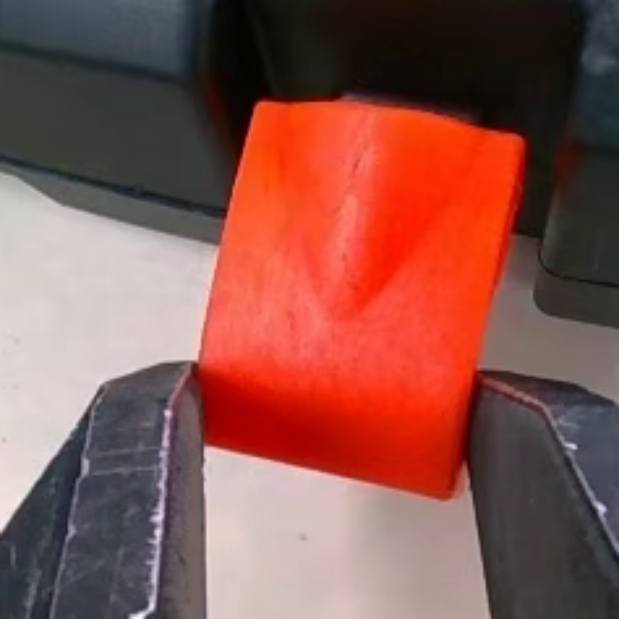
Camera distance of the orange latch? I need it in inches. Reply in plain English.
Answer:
Roughly 3.8 in from the viewpoint.
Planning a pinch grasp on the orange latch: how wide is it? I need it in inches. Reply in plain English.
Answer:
1.1 in or so.
